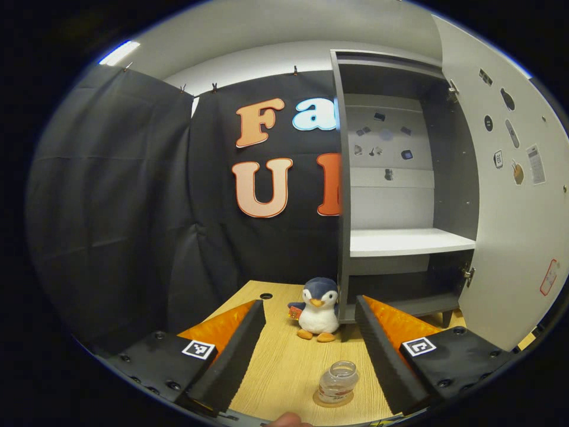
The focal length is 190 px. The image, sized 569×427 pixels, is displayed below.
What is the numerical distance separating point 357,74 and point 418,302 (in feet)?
2.702

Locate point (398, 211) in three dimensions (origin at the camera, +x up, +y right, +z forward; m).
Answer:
(0.010, 0.408, 0.607)

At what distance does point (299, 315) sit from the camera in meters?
0.524

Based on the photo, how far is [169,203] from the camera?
877mm

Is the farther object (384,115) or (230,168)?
(230,168)

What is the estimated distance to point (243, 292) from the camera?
0.827 m

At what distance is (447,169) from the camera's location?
17.40 inches

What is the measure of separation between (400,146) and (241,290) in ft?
3.269

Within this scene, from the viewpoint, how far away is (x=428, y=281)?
488 mm

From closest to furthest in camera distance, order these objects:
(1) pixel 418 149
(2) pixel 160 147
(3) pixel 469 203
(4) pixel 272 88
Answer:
(3) pixel 469 203
(1) pixel 418 149
(2) pixel 160 147
(4) pixel 272 88

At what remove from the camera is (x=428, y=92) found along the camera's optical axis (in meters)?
0.417

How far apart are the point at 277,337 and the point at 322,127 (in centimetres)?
101.9

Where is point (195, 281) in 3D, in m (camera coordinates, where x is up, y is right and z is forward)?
(-0.422, -0.507, 0.925)

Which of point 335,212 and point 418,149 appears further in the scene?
point 335,212

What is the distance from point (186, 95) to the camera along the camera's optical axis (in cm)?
90.2

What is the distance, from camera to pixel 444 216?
484 millimetres

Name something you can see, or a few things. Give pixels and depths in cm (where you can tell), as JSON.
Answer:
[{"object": "open grey cabinet", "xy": [391, 196], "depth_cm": 60.8}, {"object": "plush penguin", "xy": [317, 309], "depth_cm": 47.5}, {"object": "wooden table", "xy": [283, 367]}, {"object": "small glass bottle", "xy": [338, 382]}]

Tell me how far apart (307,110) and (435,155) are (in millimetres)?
668
